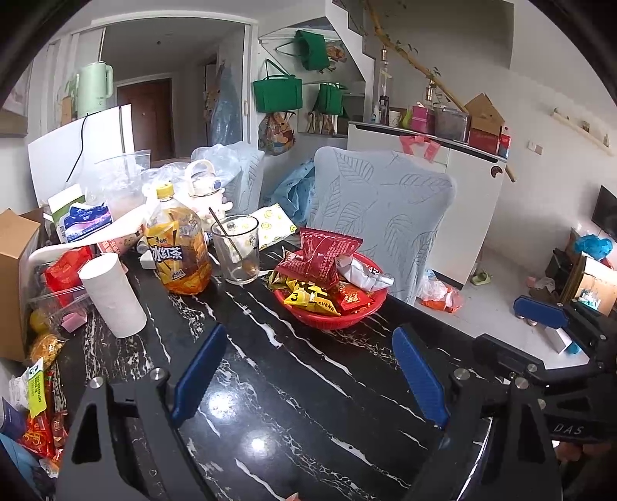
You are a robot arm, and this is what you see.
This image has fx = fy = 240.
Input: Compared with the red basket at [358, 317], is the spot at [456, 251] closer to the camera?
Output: nope
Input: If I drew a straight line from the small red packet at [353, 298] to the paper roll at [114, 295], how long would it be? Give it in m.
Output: About 0.353 meters, straight-line.
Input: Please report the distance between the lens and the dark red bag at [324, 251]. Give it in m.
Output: Around 0.327 meters.
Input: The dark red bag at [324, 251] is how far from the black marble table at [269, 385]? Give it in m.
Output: Close to 0.195 meters.
